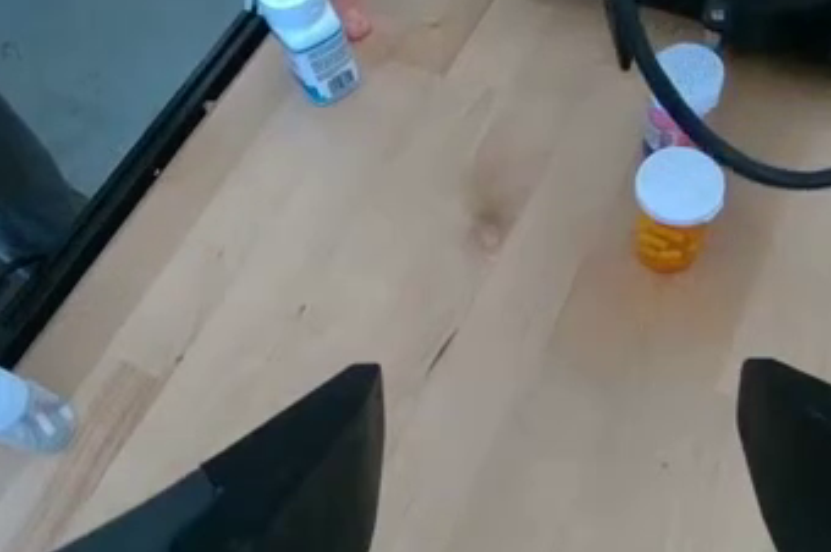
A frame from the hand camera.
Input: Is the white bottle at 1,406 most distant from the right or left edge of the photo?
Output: right
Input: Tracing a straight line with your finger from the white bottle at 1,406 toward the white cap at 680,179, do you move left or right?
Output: right
